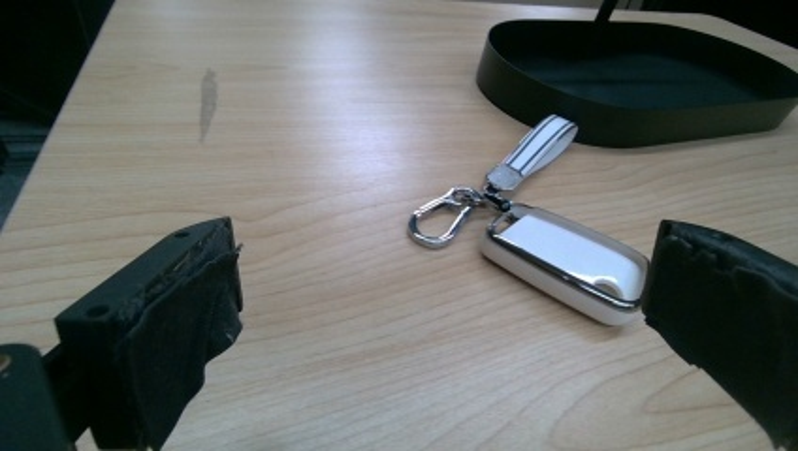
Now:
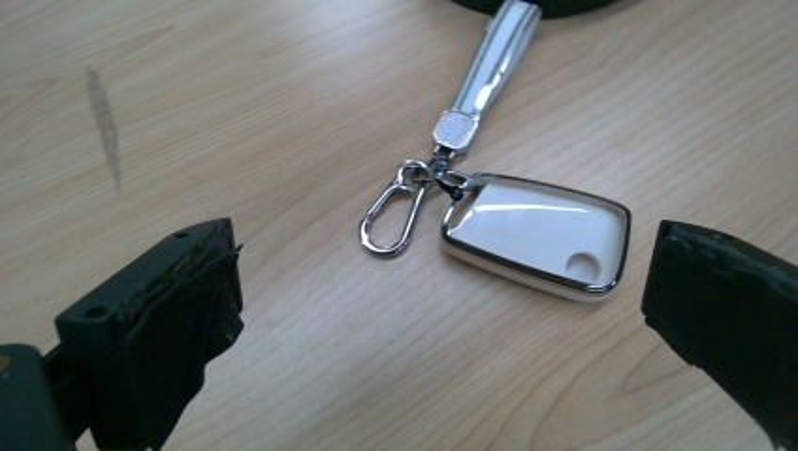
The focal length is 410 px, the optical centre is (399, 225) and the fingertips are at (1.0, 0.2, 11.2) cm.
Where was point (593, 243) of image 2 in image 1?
[618, 277]
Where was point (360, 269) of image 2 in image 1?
[402, 250]
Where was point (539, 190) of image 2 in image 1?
[573, 228]
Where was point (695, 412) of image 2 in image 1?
[717, 449]
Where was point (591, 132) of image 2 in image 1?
[612, 215]
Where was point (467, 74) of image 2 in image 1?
[517, 147]
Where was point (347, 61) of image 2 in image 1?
[420, 122]
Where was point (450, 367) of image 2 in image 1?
[474, 346]
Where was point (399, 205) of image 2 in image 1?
[445, 217]
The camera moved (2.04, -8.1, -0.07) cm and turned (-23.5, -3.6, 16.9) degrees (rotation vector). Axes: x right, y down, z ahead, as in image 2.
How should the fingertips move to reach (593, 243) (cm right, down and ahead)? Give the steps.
In image 1: (618, 277)
Lens distortion: small
With the camera's turn undone = (618, 277) rotated by (23.5, 3.6, -16.9) degrees = (649, 27)
Disparity in y = 27 - 243 = -216 px
Pixels from centre = 27 - 225 = -198 px
Depth = (focal length · move down - pixels from centre · move ahead) / disparity = (410 · (-8.1) - (-198) · (-0.07)) / (-216) = (-3321 - 13.86) / (-216) = -3334.86 / (-216) = 15.4 cm
Right of the camera = (x - centre x) · depth / focal length = (593 - 399) · 15.4 / 410 = 7.3 cm
Down from the camera = (y - centre y) · depth / focal length = (243 - 225) · 15.4 / 410 = 0.7 cm
From the fingertips = (right, down, depth) - fingertips = (7.3, 0.7, 15.4) - (1.0, 0.2, 11.2) = (6.3, 0.5, 4.2) cm
Between the fingers? no
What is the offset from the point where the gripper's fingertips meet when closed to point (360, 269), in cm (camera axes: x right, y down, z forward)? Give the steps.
In image 1: (402, 250)
Lens distortion: small
With the camera's turn undone = (402, 250) rotated by (23.5, 3.6, -16.9) degrees = (410, 72)
Disparity in y = 72 - 269 = -197 px
Pixels from centre = 72 - 225 = -153 px
Depth = (focal length · move down - pixels from centre · move ahead) / disparity = (410 · (-8.1) - (-153) · (-0.07)) / (-197) = (-3321 - 10.71) / (-197) = -3331.71 / (-197) = 16.9 cm
Right of the camera = (x - centre x) · depth / focal length = (360 - 399) · 16.9 / 410 = -1.6 cm
Down from the camera = (y - centre y) · depth / focal length = (269 - 225) · 16.9 / 410 = 1.8 cm
From the fingertips = (right, down, depth) - fingertips = (-1.6, 1.8, 16.9) - (1.0, 0.2, 11.2) = (-2.6, 1.6, 5.7) cm
Between the fingers? no
